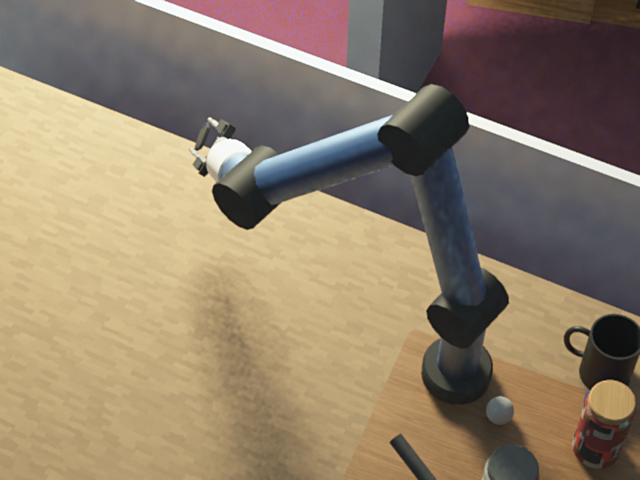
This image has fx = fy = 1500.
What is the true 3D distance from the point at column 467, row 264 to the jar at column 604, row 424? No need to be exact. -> about 0.3 meters
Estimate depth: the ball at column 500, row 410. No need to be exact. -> about 2.3 meters
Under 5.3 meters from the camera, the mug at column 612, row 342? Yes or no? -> yes
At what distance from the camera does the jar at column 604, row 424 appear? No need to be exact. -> about 2.2 meters
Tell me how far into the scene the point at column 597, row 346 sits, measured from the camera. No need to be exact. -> about 2.4 meters
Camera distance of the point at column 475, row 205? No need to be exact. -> about 2.6 meters
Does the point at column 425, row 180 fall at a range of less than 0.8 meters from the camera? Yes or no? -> no
